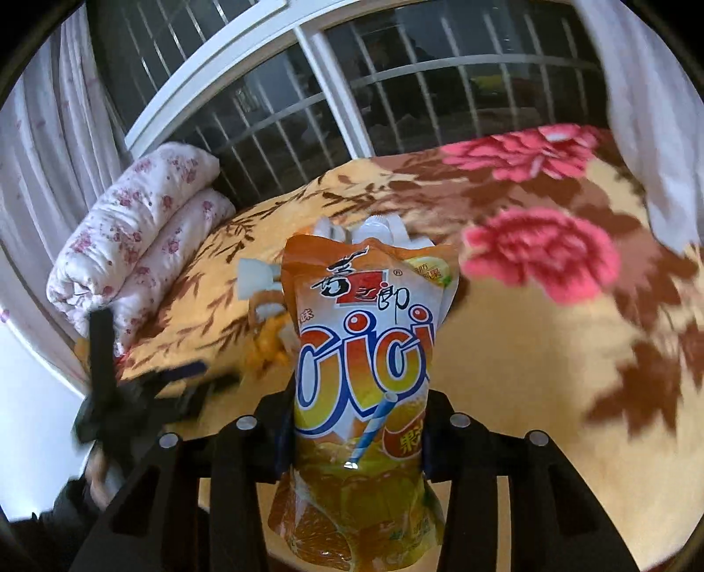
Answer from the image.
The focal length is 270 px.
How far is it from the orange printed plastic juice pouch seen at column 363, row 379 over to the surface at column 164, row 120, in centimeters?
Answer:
About 95.4 cm.
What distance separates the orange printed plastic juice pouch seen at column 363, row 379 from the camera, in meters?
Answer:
About 0.084 m.
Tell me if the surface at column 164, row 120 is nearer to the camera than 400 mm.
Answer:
No.
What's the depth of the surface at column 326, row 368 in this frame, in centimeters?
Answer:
About 8.7 cm.
